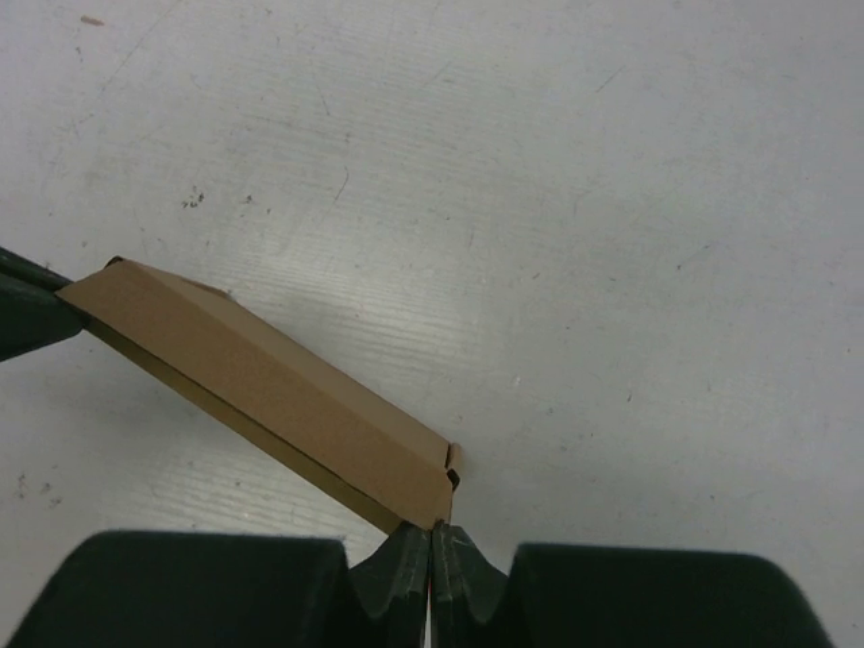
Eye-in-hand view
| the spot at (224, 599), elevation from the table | 205 mm |
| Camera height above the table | 244 mm |
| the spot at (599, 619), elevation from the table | 207 mm |
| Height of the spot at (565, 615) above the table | 207 mm |
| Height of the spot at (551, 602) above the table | 206 mm |
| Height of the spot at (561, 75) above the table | 0 mm |
